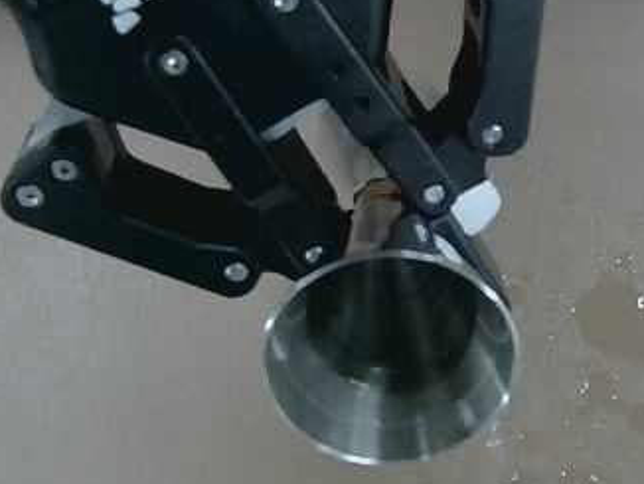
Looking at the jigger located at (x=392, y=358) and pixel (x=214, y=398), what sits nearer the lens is the jigger located at (x=392, y=358).
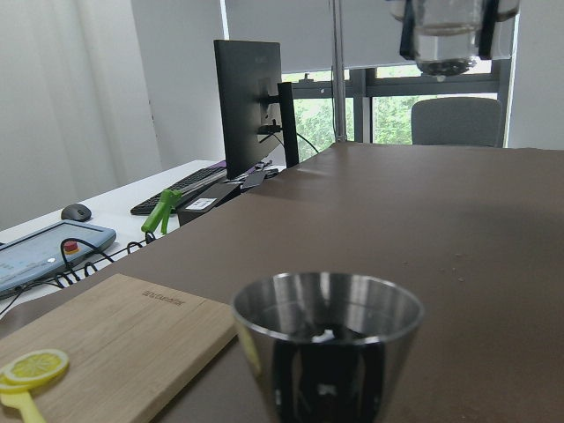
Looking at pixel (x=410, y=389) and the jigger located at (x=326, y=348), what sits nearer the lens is the jigger located at (x=326, y=348).
